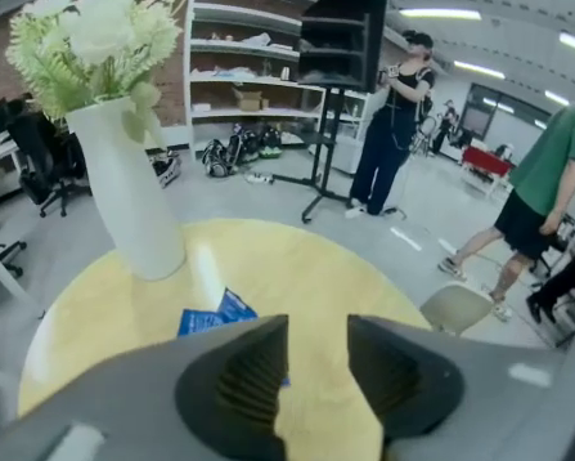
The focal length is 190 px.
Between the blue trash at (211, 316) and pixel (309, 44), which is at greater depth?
pixel (309, 44)
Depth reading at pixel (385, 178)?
roughly 1.51 meters
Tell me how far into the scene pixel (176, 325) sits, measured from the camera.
roughly 0.23 meters
